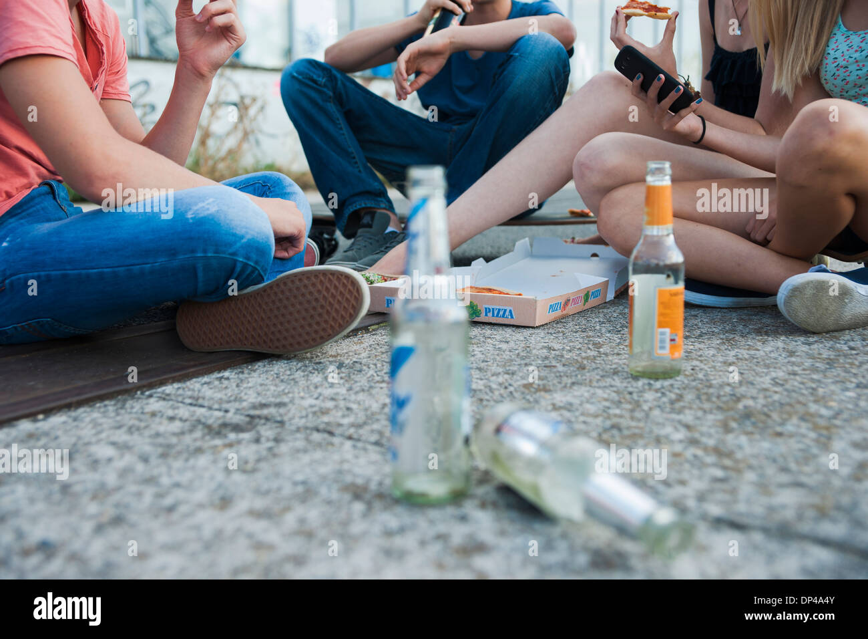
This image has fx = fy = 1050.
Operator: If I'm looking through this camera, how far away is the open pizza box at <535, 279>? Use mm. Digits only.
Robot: 1537
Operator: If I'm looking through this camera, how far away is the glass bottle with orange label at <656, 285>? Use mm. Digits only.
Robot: 1081
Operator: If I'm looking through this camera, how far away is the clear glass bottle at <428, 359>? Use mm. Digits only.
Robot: 838
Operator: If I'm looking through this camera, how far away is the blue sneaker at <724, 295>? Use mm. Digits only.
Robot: 1449
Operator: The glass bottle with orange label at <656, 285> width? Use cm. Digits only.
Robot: 5.4
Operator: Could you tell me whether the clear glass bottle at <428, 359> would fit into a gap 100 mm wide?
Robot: Yes.
